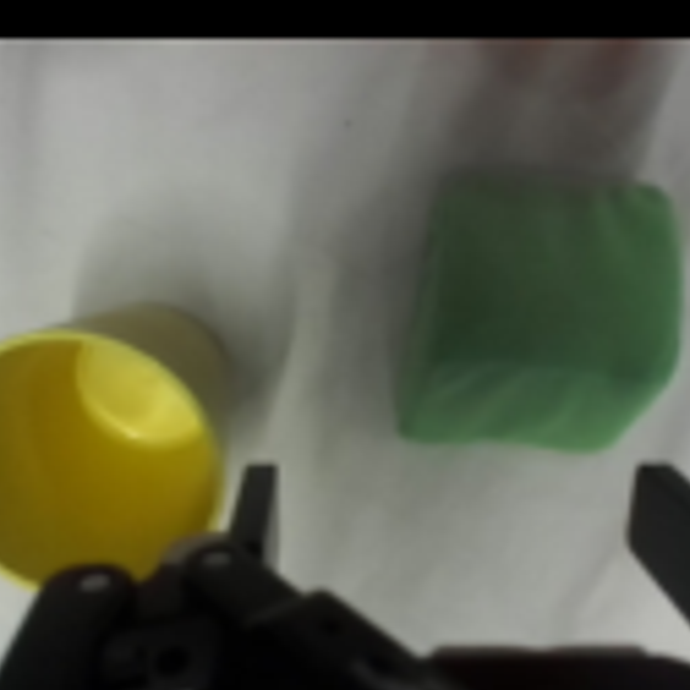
> How far back from the lens is the yellow cup near <68, 451>?
23.3 cm
> From the surface at <446, 544>, how far is the green block near <539, 309>?
11.6 cm
> I want to know how far the green block near <539, 309> is from the camera.
20.3 cm
> What distance is the surface at <621, 380> from the camera at?
20.3 cm
> How far do you reckon the yellow cup near <68, 451> is from the surface at <533, 287>?
16.8 cm
> How far back from the lens is the surface at <446, 544>?
27.0 cm
> I need to know: is the surface at <161, 440> over 40 cm from the camera? Return a boolean.
false
